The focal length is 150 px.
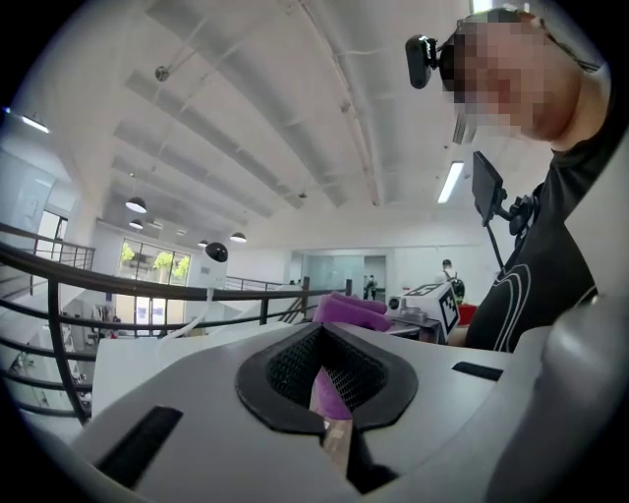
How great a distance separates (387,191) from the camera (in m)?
3.955

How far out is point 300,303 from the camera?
491.2cm

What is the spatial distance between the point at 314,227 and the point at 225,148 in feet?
12.248

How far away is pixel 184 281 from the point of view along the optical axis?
6.353 meters

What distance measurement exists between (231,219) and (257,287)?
3238mm

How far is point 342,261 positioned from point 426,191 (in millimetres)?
4482

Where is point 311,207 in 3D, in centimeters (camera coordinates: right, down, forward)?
(-35.2, -170.7, 571.9)

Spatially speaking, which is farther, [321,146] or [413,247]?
[413,247]

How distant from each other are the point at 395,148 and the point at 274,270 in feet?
18.674

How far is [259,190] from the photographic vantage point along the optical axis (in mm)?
4691

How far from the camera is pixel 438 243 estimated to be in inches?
138.79

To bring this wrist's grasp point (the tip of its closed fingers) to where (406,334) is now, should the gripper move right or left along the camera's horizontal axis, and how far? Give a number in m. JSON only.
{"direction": "right", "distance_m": 0.094}

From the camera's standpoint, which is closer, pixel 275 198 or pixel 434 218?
pixel 434 218

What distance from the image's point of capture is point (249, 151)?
307.7 centimetres

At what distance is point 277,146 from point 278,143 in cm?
35.3

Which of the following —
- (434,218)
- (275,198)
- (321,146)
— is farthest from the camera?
(275,198)

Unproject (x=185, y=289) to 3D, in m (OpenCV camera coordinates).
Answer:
(-0.831, 0.238, 0.716)

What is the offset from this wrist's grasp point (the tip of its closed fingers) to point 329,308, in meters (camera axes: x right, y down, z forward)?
(0.002, 0.004, 0.030)

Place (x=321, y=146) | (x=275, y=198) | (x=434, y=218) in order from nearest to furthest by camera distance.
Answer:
(x=321, y=146) → (x=434, y=218) → (x=275, y=198)

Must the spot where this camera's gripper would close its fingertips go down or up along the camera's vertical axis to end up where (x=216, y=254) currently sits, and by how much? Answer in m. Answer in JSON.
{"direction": "up", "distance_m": 0.043}

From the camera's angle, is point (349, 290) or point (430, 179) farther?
point (349, 290)

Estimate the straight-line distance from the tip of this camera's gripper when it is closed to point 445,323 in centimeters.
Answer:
17.1

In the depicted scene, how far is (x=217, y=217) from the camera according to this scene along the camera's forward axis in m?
5.959

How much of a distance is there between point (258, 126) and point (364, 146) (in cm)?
209.9

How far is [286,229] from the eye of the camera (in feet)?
19.777

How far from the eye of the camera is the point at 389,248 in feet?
13.851

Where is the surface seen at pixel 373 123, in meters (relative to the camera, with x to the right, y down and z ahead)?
(0.922, -2.189, 1.993)
